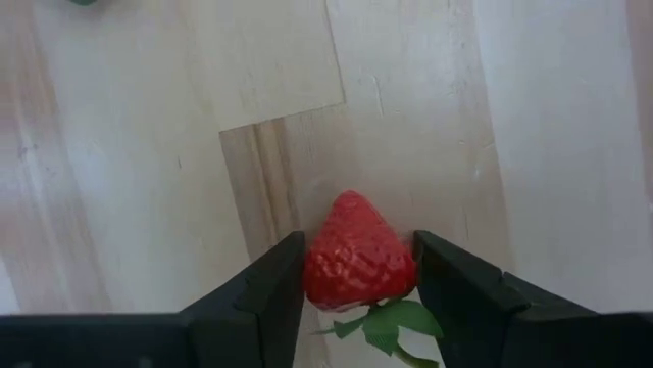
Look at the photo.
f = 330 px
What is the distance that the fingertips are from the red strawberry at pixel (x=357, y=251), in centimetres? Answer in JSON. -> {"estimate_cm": 2.0}
